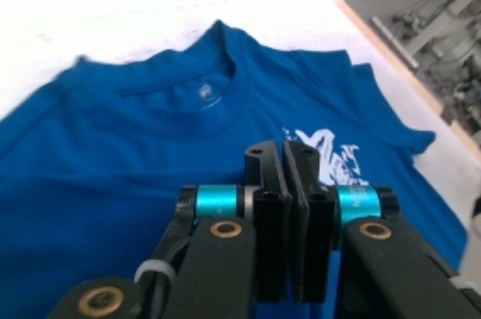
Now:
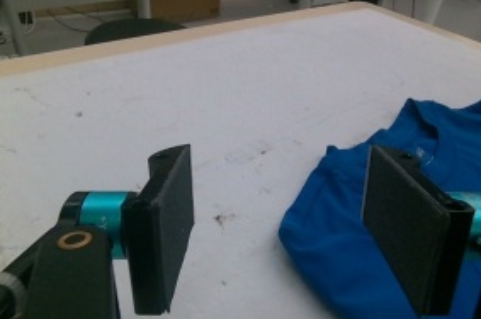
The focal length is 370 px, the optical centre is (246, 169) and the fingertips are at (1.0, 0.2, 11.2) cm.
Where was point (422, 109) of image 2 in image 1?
[228, 37]
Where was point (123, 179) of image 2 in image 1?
out of view
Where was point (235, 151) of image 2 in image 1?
out of view
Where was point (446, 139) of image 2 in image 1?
[242, 81]
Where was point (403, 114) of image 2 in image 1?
[207, 38]
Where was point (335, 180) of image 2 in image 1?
[70, 107]
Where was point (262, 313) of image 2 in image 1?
out of view
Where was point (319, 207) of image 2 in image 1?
[31, 143]
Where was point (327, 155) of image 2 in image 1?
[74, 67]
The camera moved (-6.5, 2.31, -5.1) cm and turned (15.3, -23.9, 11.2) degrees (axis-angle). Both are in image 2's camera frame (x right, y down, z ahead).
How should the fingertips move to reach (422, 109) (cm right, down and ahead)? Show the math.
In image 1: (228, 37)
Lens distortion: small
Without the rotation = (228, 37) rotated by (-15.3, 23.9, -11.2) degrees = (369, 128)
Disparity in x = 369 - 422 = -53 px
Pixels from centre = 369 - 246 = 123 px
Depth = (focal length * move right - pixels from centre * move ahead) / disparity = (370 * (-6.5) - 123 * (-5.1)) / (-53) = (-2405 - (-627.3)) / (-53) = -1777.7 / (-53) = 33.5 cm
Right of the camera = (x - centre x) * depth / focal length = (422 - 246) * 33.5 / 370 = 15.9 cm
Down from the camera = (y - centre y) * depth / focal length = (109 - 169) * 33.5 / 370 = -5.4 cm
Offset = (right, down, depth) - fingertips = (15.9, -5.4, 33.5) - (1.0, 0.2, 11.2) = (14.9, -5.6, 22.3) cm
Between the fingers? no
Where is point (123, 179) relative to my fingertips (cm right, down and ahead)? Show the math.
In image 1: out of view, so can't triangulate
Depth by eye: about 24.3 cm
Right of the camera = (x - centre x) * depth / focal length = (123 - 246) * 24.3 / 370 = -8.1 cm
Down from the camera = (y - centre y) * depth / focal length = (179 - 169) * 24.3 / 370 = 0.7 cm
Offset = (right, down, depth) - fingertips = (-8.1, 0.7, 24.3) - (1.0, 0.2, 11.2) = (-9.1, 0.5, 13.1) cm
Between the fingers? no
